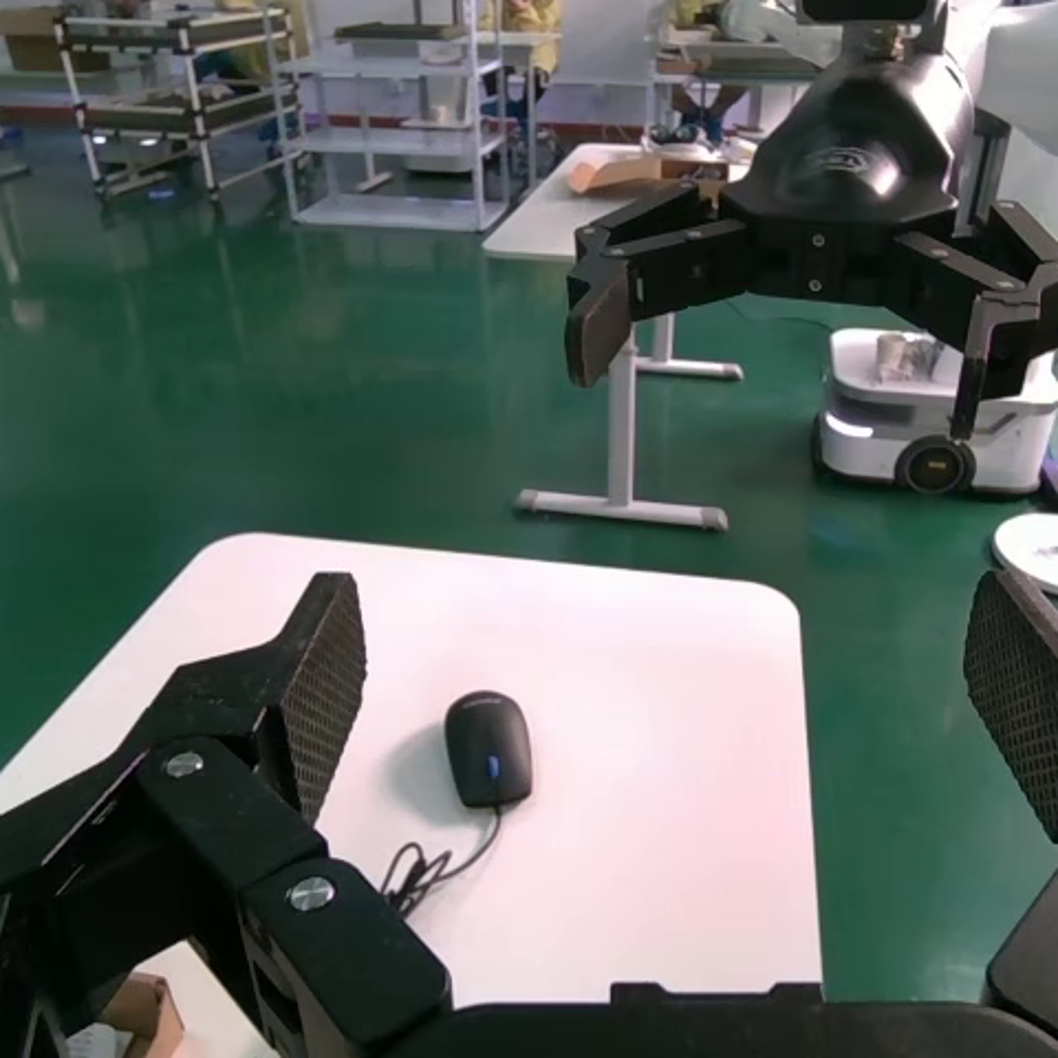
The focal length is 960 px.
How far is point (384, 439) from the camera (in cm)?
263.1
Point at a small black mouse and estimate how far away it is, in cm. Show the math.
Pixel: (488, 737)
Endpoints: (480, 694), (496, 805)
Size in the image = sqrt((496 - 480)**2 + (805 - 694)**2) = 112 px
Physical size ~ 7.3 cm
Depth = focal length * physical size / size in the image = 960 * 7.3 / 112 = 62.6 cm
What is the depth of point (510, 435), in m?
2.67
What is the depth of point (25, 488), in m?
2.37
